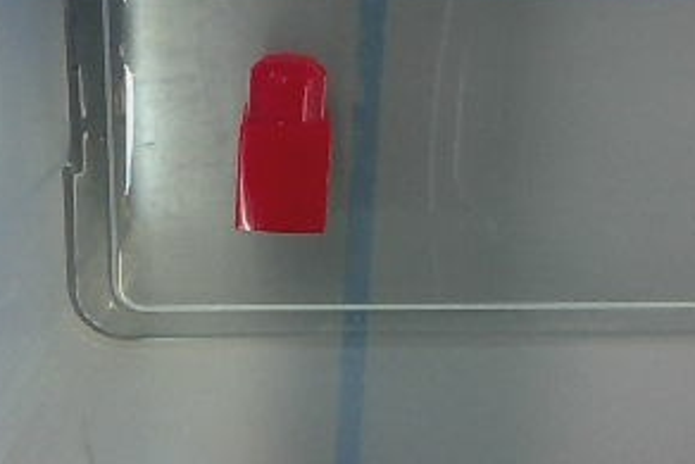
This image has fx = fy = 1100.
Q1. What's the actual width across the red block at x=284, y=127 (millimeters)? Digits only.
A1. 31

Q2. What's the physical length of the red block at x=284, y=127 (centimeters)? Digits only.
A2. 6.0

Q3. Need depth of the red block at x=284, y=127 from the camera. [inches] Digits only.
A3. 14.3

